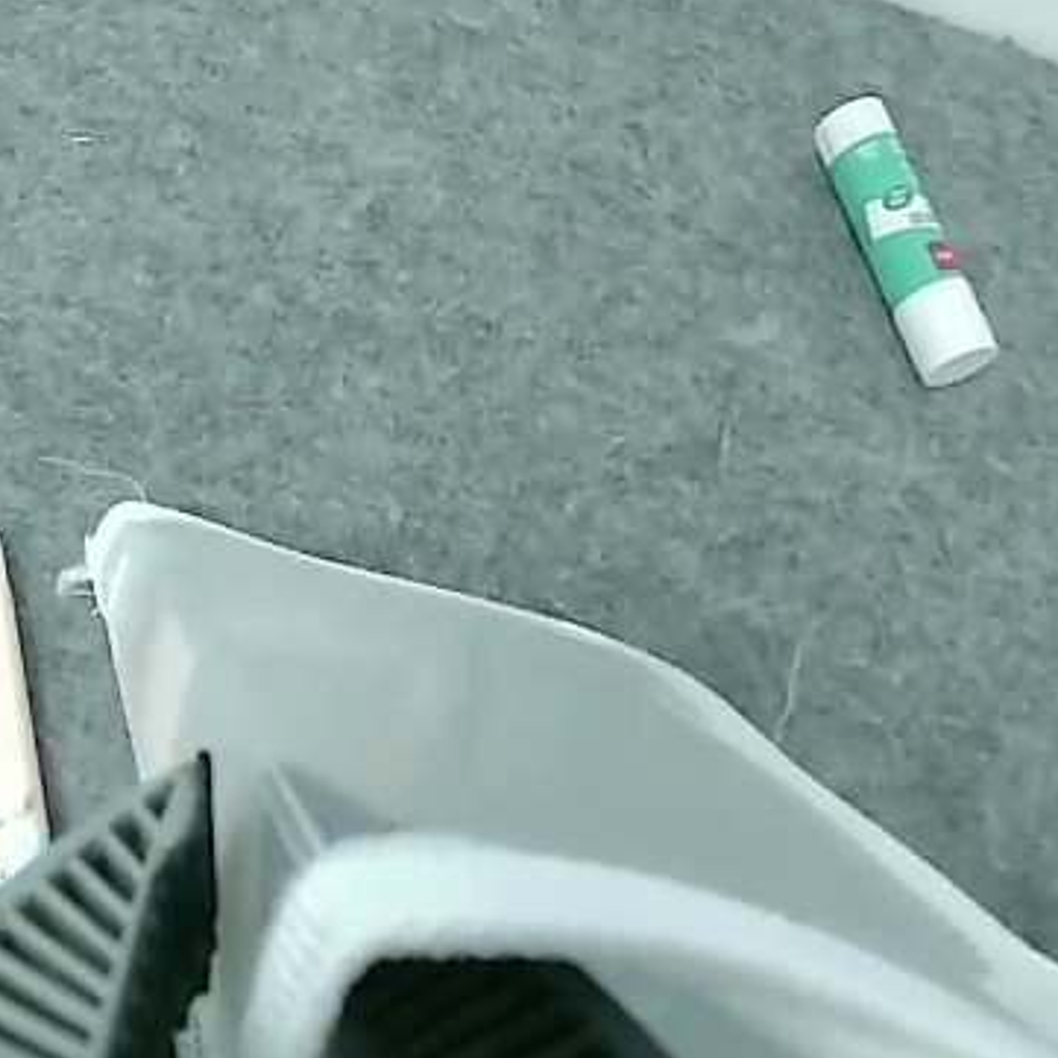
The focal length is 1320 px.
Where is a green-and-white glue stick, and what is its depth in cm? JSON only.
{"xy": [915, 271], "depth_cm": 40.8}
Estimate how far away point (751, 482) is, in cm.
38.0
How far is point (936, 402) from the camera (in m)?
0.405
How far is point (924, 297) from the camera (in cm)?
40.6
